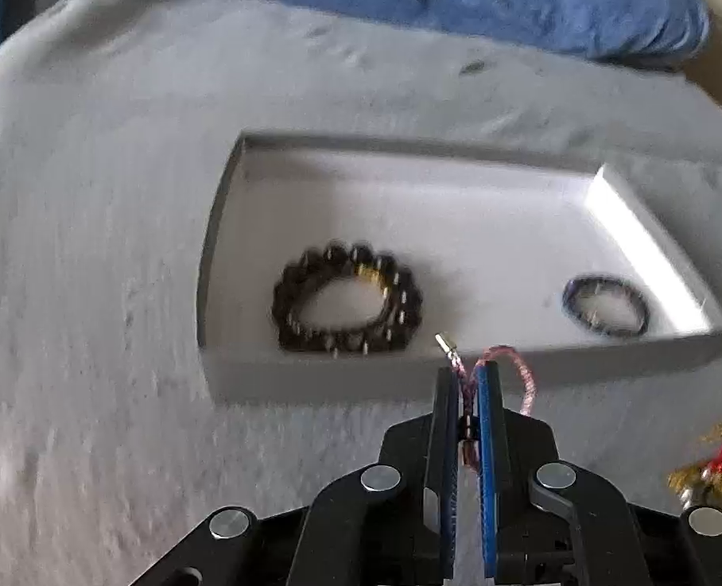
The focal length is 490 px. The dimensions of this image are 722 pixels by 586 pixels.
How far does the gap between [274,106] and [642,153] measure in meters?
0.423

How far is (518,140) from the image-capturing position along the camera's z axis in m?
0.459

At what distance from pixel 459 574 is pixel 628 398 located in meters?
0.138

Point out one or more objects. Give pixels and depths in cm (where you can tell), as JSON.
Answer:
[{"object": "shallow white cardboard tray", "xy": [483, 253], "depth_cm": 30.8}, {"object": "dark round-bead bracelet", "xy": [347, 304]}, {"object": "fuzzy grey blanket", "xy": [71, 451], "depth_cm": 18.2}]

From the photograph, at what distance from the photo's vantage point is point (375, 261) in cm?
27.8

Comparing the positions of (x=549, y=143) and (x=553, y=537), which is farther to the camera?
(x=549, y=143)

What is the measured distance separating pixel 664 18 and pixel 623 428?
0.952 meters

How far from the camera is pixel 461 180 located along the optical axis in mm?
357

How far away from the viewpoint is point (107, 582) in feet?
0.477

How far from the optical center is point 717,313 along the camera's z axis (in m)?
0.242

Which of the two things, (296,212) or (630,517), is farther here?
(296,212)

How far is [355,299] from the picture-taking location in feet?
0.874

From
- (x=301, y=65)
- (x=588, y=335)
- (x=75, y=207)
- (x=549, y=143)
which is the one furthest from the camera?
(x=301, y=65)

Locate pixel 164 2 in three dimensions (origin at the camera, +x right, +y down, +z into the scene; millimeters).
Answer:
(-357, -465, 673)

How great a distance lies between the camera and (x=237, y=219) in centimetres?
29.5

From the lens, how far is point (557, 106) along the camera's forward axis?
0.555 meters

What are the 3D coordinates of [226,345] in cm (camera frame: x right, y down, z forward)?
(-6.6, 2.6, 23.3)

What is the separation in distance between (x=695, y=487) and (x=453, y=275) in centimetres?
18.4
